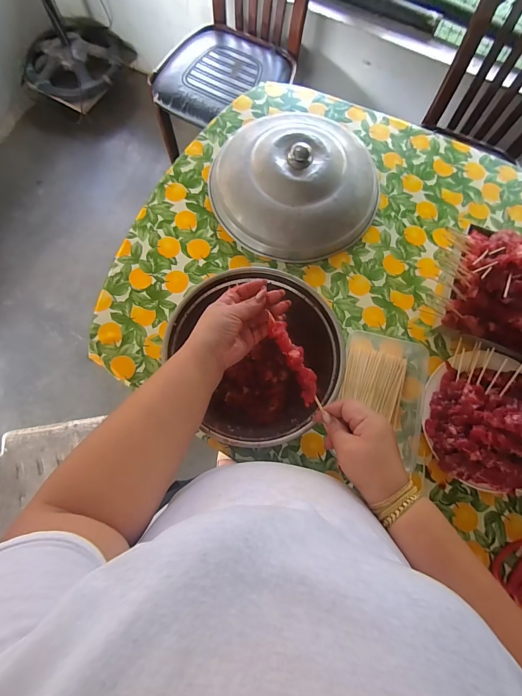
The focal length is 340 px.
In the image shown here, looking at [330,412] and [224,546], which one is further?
[330,412]

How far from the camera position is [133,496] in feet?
1.084

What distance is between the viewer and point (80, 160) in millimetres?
1582

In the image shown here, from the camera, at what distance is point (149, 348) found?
662mm

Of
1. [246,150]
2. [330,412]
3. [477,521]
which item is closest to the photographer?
[330,412]

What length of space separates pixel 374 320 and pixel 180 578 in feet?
1.992

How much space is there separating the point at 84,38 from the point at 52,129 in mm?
407

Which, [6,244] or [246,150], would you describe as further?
[6,244]

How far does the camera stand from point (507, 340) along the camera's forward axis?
0.633m

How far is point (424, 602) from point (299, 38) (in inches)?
61.40

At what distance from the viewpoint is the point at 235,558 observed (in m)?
0.199

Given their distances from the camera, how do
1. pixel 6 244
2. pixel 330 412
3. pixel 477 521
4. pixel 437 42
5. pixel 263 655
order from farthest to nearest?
pixel 6 244 > pixel 437 42 > pixel 477 521 > pixel 330 412 > pixel 263 655

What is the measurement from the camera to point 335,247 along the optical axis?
0.712 m

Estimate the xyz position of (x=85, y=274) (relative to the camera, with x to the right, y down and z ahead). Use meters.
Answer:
(-0.742, -0.310, 1.456)

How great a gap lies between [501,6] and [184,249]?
3.585 ft

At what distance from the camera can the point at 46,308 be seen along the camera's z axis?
1.388 meters

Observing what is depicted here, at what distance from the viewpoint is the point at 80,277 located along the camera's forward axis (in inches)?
57.14

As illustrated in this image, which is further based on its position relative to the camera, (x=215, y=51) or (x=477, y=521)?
(x=215, y=51)

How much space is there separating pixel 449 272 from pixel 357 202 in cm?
23.7

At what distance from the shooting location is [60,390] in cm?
132.6

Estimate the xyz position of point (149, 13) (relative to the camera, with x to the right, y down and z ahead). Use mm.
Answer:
(-462, -1391, 1434)

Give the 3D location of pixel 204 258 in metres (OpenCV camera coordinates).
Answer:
(-0.118, -0.185, 0.713)

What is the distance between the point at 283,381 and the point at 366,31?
52.31 inches
